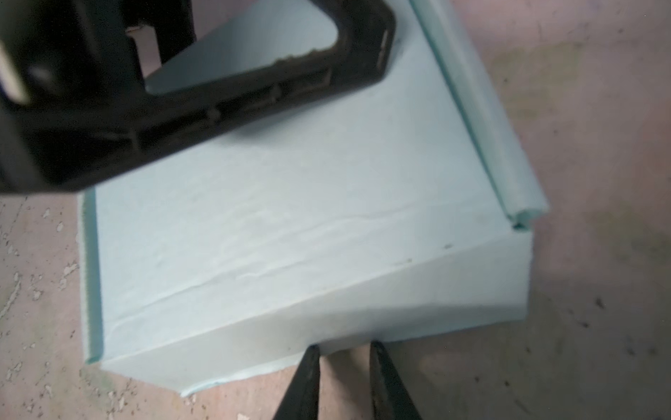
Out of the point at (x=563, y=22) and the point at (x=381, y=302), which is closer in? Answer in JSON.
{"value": "point at (x=381, y=302)"}
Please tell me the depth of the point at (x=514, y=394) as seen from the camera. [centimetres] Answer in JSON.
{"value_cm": 7.9}
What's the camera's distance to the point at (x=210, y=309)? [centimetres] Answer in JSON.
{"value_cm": 7.5}
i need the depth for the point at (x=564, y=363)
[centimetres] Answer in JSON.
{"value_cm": 7.6}
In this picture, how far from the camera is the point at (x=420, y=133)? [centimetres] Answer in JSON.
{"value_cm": 6.5}
